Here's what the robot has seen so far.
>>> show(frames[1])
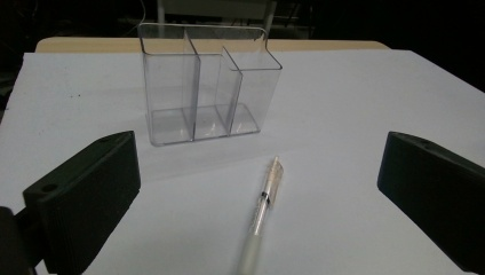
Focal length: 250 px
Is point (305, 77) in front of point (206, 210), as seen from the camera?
no
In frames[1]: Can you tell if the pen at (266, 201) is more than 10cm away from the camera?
yes
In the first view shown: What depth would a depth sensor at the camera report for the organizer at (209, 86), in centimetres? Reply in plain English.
23.7cm from the camera.
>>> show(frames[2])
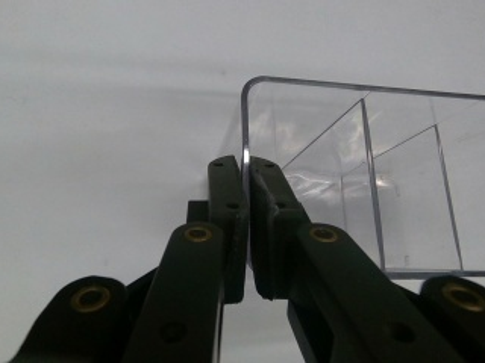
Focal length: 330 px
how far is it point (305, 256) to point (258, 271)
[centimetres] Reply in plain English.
Around 2.5cm, point to point.
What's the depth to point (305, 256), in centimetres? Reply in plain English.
I'd say 7.1cm.
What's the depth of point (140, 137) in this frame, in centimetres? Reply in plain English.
I'd estimate 19.3cm.
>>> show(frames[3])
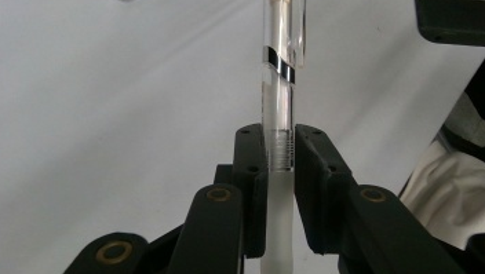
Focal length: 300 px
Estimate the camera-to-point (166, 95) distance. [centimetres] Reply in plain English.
Around 19.3cm.
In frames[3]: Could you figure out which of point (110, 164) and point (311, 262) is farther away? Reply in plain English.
Point (311, 262) lies farther out.
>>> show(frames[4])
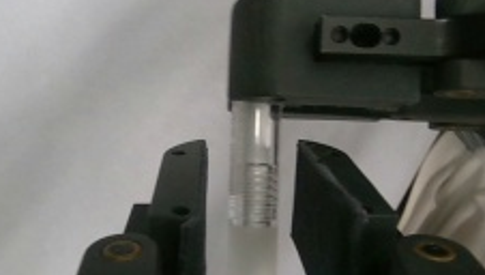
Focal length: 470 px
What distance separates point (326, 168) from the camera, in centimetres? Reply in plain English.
9.3cm from the camera.
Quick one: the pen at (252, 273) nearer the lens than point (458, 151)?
yes
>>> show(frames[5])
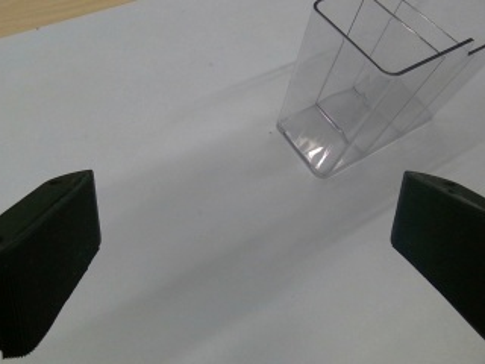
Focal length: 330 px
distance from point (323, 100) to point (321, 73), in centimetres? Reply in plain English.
Close to 1.8cm.
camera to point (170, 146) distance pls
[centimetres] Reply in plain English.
That's 24.3cm.
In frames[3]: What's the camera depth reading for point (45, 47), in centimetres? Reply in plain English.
Estimated at 17.0cm.
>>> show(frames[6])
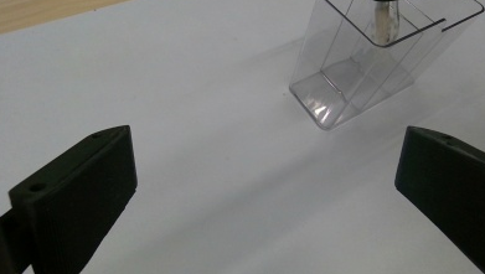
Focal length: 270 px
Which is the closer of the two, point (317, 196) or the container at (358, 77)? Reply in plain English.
Going with the container at (358, 77).
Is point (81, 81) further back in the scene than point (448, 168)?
yes
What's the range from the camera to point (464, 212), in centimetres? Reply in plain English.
It's 7.0cm away.
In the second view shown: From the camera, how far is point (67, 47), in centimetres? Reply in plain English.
I'd say 19.1cm.
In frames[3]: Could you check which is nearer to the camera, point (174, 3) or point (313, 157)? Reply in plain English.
That's point (313, 157).
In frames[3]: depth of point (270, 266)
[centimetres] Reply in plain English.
9.8cm, roughly.
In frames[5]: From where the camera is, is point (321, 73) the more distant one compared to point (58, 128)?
no
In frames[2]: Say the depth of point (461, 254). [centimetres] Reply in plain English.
About 24.0cm.
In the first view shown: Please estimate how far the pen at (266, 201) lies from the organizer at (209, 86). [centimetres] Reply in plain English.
Just about 12.1cm.
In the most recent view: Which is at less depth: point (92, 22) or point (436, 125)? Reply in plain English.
Point (436, 125), it seems.
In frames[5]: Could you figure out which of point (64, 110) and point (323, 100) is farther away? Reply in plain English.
I'd go with point (64, 110).
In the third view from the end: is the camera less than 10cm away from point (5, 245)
no
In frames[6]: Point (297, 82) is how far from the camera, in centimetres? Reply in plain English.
Point (297, 82) sits about 24.6cm away.
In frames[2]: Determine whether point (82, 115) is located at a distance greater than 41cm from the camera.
no
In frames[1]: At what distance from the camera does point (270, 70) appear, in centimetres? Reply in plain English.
24.2cm, roughly.
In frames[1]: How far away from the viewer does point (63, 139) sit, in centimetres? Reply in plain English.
It's about 23.6cm away.
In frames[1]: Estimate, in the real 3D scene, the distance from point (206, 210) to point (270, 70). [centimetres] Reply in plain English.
That's roughly 14.4cm.
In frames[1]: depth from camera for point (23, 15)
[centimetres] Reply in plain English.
It's about 133.8cm away.
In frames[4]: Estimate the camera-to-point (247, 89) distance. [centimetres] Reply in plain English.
Depth: 9.1cm.
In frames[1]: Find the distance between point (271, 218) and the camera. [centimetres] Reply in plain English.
Roughly 22.5cm.
